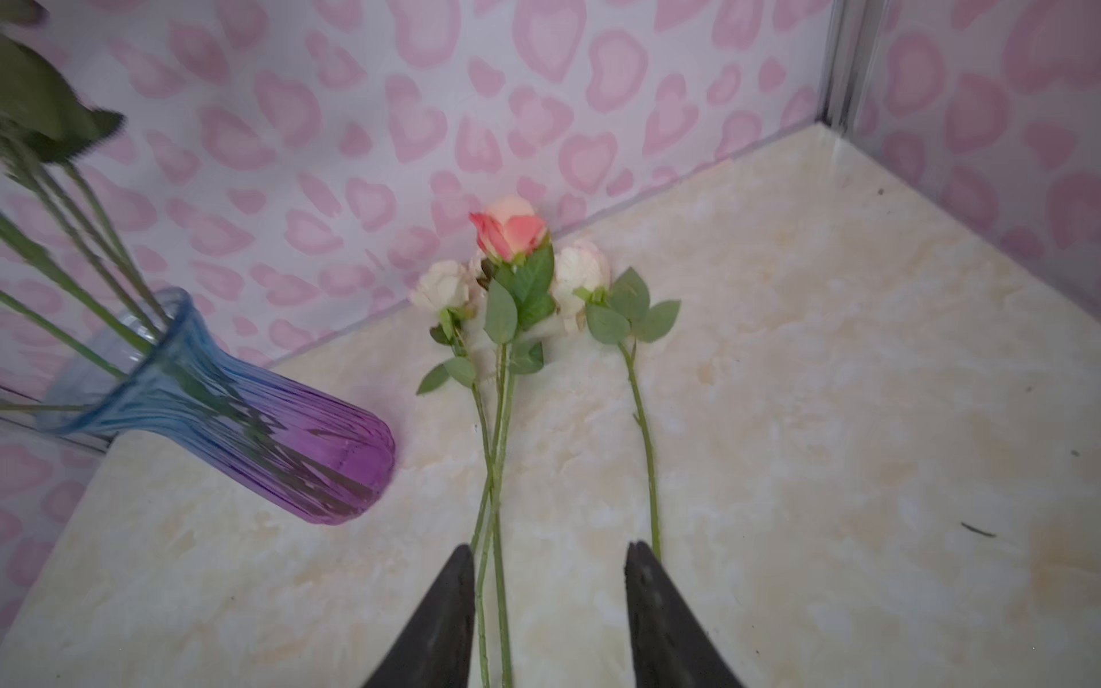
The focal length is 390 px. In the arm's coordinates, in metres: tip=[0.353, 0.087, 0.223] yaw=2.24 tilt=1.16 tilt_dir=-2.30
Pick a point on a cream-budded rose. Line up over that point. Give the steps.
Cream-budded rose: pixel (582, 268)
Where the gripper would land: (663, 627)
Error right in the image ≈ -0.019 m
Error up in the image ≈ 0.275 m
Image right, in the arm's axes = (cos(yaw), sin(yaw)) = (cos(2.24), sin(2.24)) = (-0.620, 0.784)
Image up, in the arm's axes = (-sin(yaw), cos(yaw)) = (-0.784, -0.620)
Move = error right × image right + error up × image up = -0.019 × (-0.620, 0.784) + 0.275 × (-0.784, -0.620) = (-0.204, -0.185) m
Target = tip + move = (0.353, 0.087) + (-0.204, -0.185) = (0.149, -0.098) m
Distance to move = √((-0.204)² + (-0.185)²) = 0.275 m
Lined up before the move (within 0.02 m)? 0.275 ≥ 0.02, so no
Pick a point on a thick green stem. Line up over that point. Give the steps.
Thick green stem: pixel (628, 356)
Where the gripper would land: (663, 627)
Error right in the image ≈ 0.006 m (measured in the arm's xy plane; from this camera angle, the point appears left of the landing spot)
Error up in the image ≈ 0.197 m
Image right, in the arm's axes = (cos(yaw), sin(yaw)) = (cos(2.24), sin(2.24)) = (-0.620, 0.784)
Image up, in the arm's axes = (-sin(yaw), cos(yaw)) = (-0.784, -0.620)
Move = error right × image right + error up × image up = 0.006 × (-0.620, 0.784) + 0.197 × (-0.784, -0.620) = (-0.158, -0.117) m
Target = tip + move = (0.353, 0.087) + (-0.158, -0.117) = (0.195, -0.030) m
Distance to move = √((-0.158)² + (-0.117)²) = 0.197 m
Lined up before the move (within 0.02 m)? 0.197 ≥ 0.02, so no
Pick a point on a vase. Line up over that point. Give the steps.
Vase: pixel (304, 448)
Where the gripper would land: (663, 627)
Error right in the image ≈ -0.254 m
Error up in the image ≈ 0.116 m
Image right, in the arm's axes = (cos(yaw), sin(yaw)) = (cos(2.24), sin(2.24)) = (-0.620, 0.784)
Image up, in the arm's axes = (-sin(yaw), cos(yaw)) = (-0.784, -0.620)
Move = error right × image right + error up × image up = -0.254 × (-0.620, 0.784) + 0.116 × (-0.784, -0.620) = (0.067, -0.271) m
Target = tip + move = (0.353, 0.087) + (0.067, -0.271) = (0.420, -0.184) m
Distance to move = √(0.067² + (-0.271)²) = 0.279 m
Lined up before the move (within 0.02 m)? 0.279 ≥ 0.02, so no
